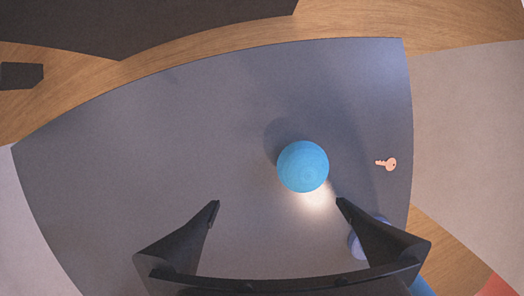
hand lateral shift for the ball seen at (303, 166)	0.033 metres to the right
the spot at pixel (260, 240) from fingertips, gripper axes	0.016 metres to the left, 0.151 metres down and 0.145 metres forward
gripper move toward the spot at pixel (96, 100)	0.288 metres to the left, 0.088 metres up and 0.136 metres forward
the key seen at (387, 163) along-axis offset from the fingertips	0.150 metres
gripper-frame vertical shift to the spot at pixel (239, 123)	0.040 metres up
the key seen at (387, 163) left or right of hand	right
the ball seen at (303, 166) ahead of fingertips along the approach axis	0.083 metres
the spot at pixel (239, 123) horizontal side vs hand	left
